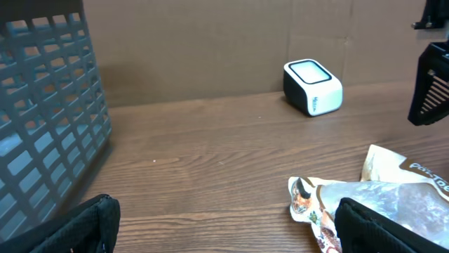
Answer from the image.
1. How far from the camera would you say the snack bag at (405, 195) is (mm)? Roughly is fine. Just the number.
245
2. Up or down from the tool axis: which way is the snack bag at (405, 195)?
down
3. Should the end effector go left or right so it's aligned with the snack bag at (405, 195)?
right
